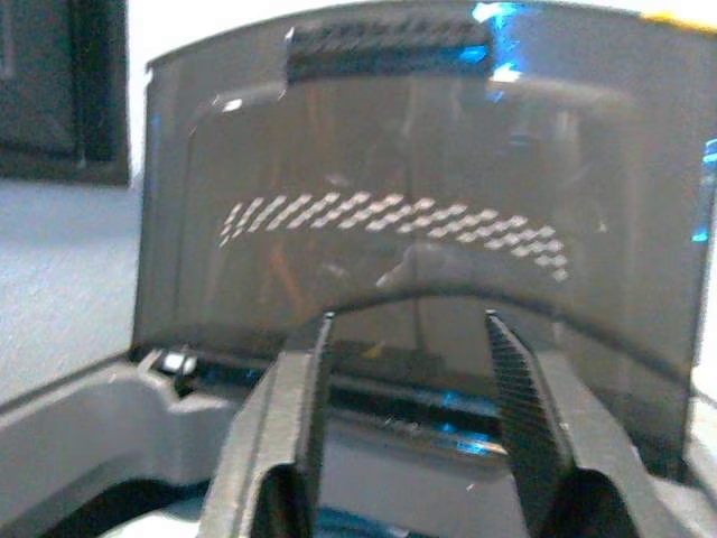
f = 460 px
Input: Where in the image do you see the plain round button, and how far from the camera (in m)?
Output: plain round button not found
